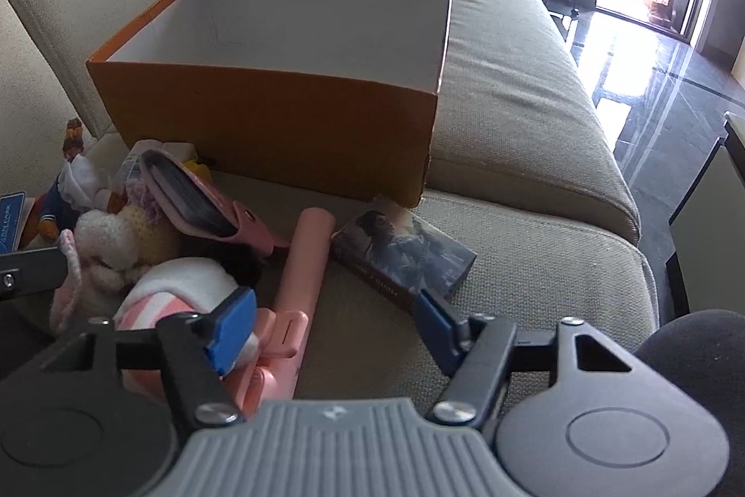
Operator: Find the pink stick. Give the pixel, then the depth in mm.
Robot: (308, 261), 252 millimeters
